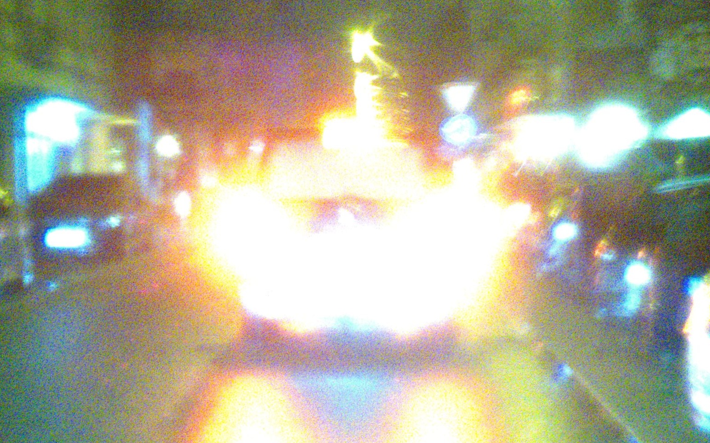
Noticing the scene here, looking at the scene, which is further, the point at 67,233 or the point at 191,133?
the point at 191,133

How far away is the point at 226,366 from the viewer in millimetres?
12906

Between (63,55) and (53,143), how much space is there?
214 cm

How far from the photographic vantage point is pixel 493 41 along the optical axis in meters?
37.2

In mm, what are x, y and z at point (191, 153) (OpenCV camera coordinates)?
(-7457, -3102, 72797)

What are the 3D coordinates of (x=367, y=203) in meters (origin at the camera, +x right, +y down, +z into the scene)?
(0.10, -0.15, 13.02)

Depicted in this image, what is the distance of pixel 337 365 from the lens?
42.0 ft

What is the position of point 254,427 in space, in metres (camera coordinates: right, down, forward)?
(-0.60, 1.22, 9.53)

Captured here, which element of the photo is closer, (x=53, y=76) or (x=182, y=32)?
(x=53, y=76)

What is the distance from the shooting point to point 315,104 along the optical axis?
43.0 ft

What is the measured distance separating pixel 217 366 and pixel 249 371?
0.27 m

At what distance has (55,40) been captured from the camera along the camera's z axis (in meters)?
40.3

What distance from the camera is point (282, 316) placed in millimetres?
12942

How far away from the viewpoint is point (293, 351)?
42.8 ft

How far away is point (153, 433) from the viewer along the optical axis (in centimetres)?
945

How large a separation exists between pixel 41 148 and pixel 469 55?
10.4 metres

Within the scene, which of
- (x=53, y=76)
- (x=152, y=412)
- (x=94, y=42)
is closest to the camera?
(x=152, y=412)

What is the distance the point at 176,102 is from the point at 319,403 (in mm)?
61286

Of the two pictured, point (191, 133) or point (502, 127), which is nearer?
point (502, 127)

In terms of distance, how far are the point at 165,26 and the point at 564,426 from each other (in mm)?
62821

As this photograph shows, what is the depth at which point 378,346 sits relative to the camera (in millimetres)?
13011

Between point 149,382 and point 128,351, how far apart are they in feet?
6.94

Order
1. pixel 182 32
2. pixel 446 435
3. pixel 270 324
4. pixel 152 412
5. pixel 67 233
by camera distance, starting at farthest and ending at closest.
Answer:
pixel 182 32 → pixel 67 233 → pixel 270 324 → pixel 152 412 → pixel 446 435
